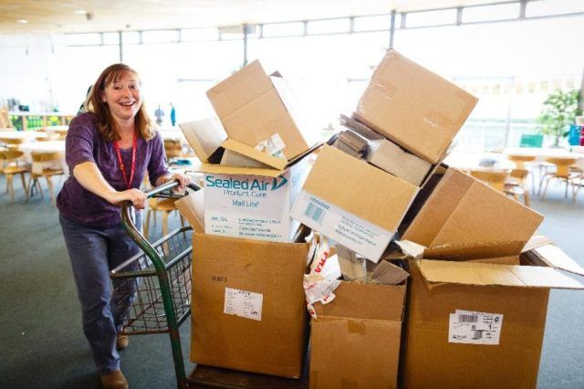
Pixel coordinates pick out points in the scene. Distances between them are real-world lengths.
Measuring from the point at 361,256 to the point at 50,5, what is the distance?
936cm

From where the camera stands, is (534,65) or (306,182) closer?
(306,182)

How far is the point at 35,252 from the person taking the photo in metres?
3.57

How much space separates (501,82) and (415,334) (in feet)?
27.4

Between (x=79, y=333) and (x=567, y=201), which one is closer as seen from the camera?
(x=79, y=333)

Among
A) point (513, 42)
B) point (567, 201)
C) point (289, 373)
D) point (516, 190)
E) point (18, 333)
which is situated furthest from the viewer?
point (513, 42)

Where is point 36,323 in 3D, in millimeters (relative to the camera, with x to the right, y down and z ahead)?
(-1546, 780, 2434)

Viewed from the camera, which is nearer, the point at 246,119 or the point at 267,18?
the point at 246,119

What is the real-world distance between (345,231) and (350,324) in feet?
1.03

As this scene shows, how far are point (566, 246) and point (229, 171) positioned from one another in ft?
13.1

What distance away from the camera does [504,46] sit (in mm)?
7781

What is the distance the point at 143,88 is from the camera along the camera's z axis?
72.1 inches

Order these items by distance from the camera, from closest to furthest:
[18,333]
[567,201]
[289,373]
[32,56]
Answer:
[289,373], [18,333], [567,201], [32,56]

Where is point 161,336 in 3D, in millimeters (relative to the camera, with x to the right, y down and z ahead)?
(-756, 825, 2344)

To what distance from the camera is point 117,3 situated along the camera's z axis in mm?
7887

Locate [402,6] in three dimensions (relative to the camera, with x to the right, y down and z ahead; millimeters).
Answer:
(2156, -3646, 7836)

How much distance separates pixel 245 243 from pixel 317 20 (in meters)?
8.99

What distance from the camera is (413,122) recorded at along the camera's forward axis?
129 centimetres

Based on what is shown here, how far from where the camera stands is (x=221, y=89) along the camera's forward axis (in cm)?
141

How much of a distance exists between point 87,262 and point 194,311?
51 cm

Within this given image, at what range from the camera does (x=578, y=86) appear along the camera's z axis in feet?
25.1

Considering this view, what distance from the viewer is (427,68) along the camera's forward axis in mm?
1272

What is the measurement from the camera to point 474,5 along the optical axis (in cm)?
766
